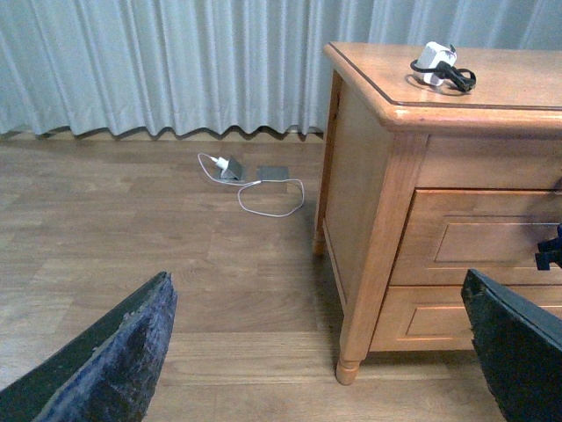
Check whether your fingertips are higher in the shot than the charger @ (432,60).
no
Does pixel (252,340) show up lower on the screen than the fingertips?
yes
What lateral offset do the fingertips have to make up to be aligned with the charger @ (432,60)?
156 millimeters right
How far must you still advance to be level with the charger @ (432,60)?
~334 millimeters
